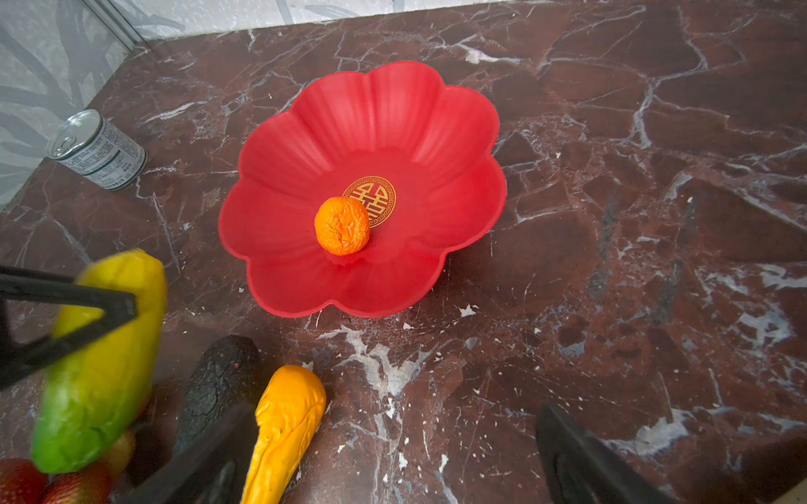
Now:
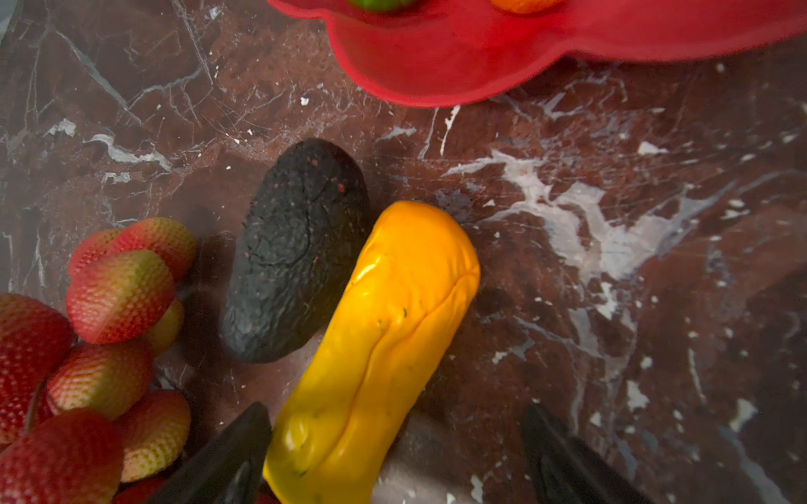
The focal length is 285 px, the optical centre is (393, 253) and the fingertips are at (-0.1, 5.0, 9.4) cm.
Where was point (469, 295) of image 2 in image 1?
[318, 415]
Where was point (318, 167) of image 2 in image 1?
[223, 357]
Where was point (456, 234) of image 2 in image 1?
[310, 383]
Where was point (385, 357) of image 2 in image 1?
[269, 457]
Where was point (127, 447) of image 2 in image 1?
out of view
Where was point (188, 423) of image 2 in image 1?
out of view
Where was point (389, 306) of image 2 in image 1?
[272, 428]
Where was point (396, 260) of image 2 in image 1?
[277, 402]
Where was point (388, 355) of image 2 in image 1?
[271, 455]
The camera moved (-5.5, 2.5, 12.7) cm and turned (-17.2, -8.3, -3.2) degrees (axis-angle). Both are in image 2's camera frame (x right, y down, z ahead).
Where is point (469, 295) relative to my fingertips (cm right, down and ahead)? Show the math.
Same point in image 1: (318, 415)
Lens distortion: small
Corrected for the turn = (318, 415) rotated by (17.2, 8.3, 3.2) degrees = (361, 310)
Shift in x = 361 - 469 = -108 px
Pixels from centre = 361 - 393 = -32 px
Depth = (focal length * move right - pixels from centre * move ahead) / shift = (285 * (-5.5) - (-32) * 12.7) / (-108) = (-1567.5 - (-406.4)) / (-108) = -1161.1 / (-108) = 10.8 cm
Right of the camera = (x - centre x) * depth / focal length = (469 - 393) * 10.8 / 285 = 2.9 cm
Down from the camera = (y - centre y) * depth / focal length = (295 - 253) * 10.8 / 285 = 1.6 cm
From the fingertips = (right, down, depth) - fingertips = (2.9, 1.6, 10.8) - (-0.1, 5.0, 9.4) = (3.0, -3.4, 1.4) cm
Would closing now pinch that exact spot? no
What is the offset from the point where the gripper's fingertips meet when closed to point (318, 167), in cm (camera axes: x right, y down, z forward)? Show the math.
Same point in image 1: (223, 357)
Lens distortion: small, but non-square pixels can throw off triangulation
Depth by eye ≈ 11.4 cm
Right of the camera ≈ -3.0 cm
Down from the camera ≈ -3.2 cm
From the fingertips = (right, down, depth) - fingertips = (-3.0, -3.2, 11.4) - (-0.1, 5.0, 9.4) = (-2.9, -8.2, 2.0) cm
Would closing now pinch that exact spot? no
